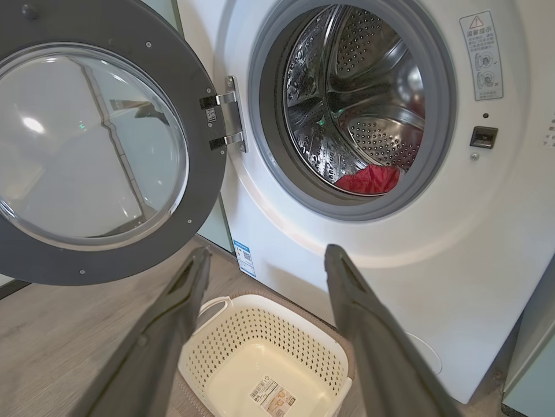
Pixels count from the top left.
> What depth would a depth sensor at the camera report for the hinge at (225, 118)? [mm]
531
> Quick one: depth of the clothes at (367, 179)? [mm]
609
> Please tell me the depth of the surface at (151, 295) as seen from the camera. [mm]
855
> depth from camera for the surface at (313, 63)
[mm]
672
